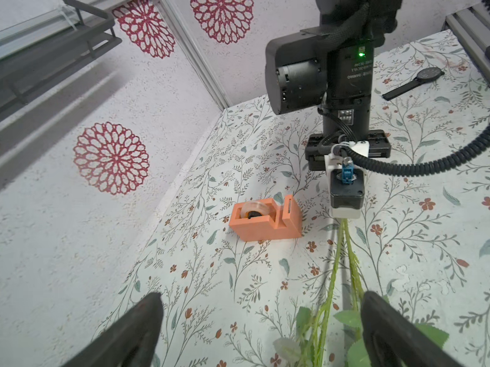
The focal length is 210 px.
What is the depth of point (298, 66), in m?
0.19
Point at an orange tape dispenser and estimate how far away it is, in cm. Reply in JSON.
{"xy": [265, 219], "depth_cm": 32.6}
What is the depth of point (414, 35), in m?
0.59
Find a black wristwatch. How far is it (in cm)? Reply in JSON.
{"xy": [416, 82], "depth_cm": 44.3}
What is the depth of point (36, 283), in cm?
37.1
